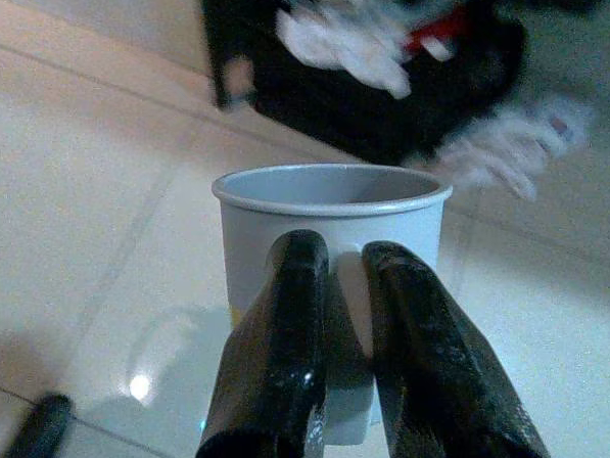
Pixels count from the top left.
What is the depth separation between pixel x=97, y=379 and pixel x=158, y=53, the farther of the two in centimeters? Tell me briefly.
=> Pixel x=158, y=53 is farther from the camera than pixel x=97, y=379 by 26.2 cm.
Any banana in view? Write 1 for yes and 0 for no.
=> 0
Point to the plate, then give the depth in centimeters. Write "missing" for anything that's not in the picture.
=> missing
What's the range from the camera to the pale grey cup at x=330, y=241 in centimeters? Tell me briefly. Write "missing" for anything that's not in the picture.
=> Along the camera's viewing axis, the pale grey cup at x=330, y=241 is 10.6 cm out.
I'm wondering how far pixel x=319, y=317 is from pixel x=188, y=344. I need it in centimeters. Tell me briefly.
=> Pixel x=188, y=344 and pixel x=319, y=317 are 63.4 cm apart.
